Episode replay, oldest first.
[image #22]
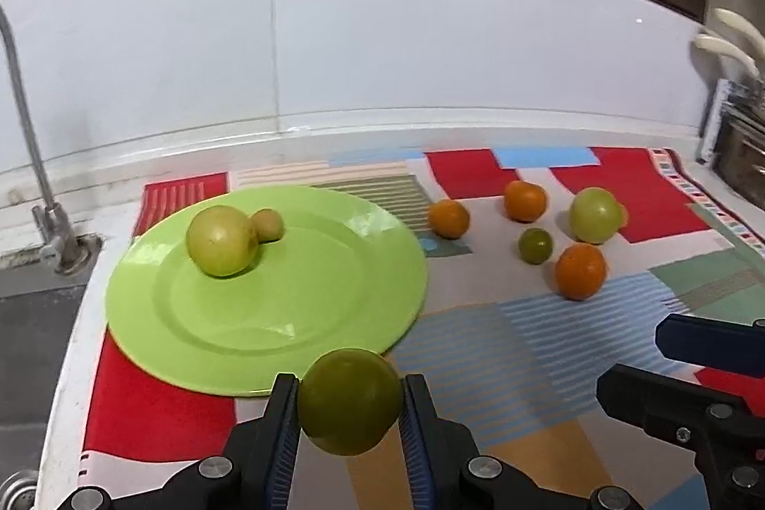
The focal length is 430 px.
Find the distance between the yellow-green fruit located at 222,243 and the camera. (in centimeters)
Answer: approximately 27.8 centimeters
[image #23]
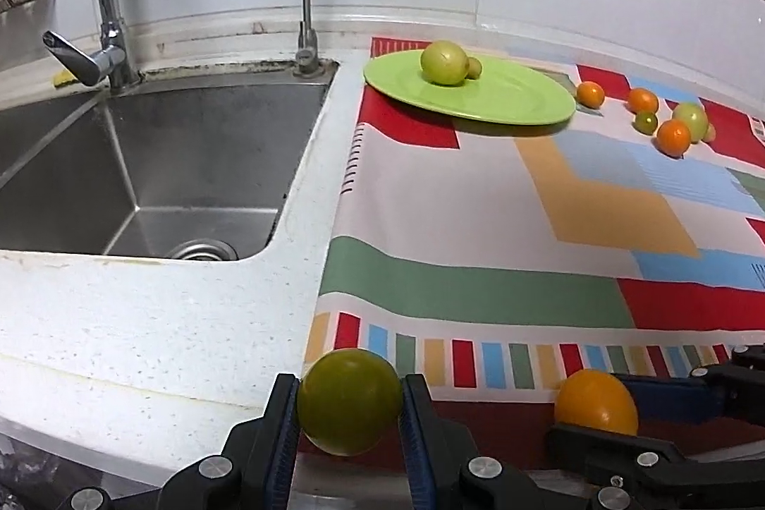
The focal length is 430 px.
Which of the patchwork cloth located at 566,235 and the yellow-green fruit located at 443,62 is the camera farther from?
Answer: the yellow-green fruit
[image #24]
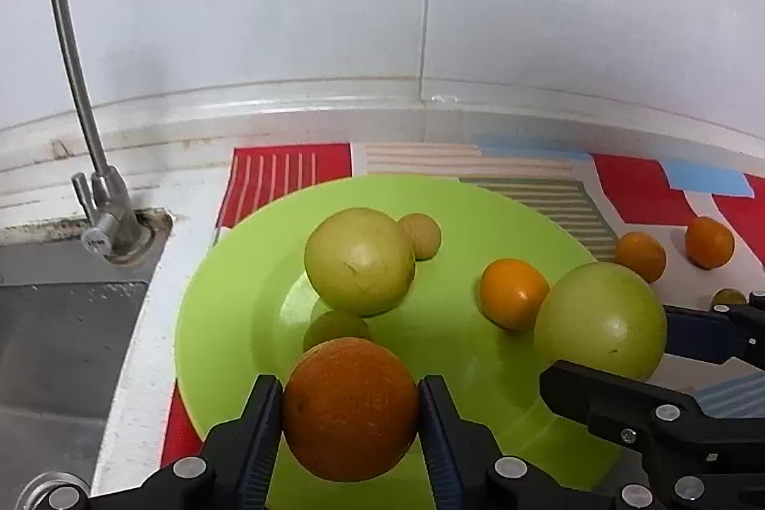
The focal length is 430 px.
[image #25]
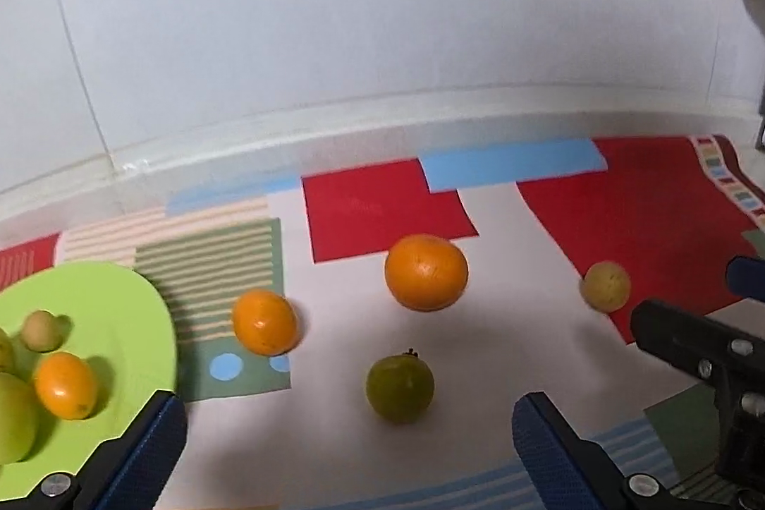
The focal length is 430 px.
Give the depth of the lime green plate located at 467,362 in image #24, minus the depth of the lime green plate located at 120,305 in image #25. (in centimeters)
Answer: -3.7 centimeters
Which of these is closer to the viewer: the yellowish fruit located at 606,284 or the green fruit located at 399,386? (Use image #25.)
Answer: the green fruit
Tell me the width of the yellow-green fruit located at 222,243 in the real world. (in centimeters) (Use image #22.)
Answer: approximately 4.8 centimeters
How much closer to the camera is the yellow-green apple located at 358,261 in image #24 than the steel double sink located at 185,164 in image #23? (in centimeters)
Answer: 38.7 centimeters
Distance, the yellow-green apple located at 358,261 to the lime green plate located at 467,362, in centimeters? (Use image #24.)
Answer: approximately 6.8 centimeters
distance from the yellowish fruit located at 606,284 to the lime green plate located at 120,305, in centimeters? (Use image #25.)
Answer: approximately 26.8 centimeters
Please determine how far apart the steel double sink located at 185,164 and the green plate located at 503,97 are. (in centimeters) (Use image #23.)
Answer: approximately 42.8 centimeters
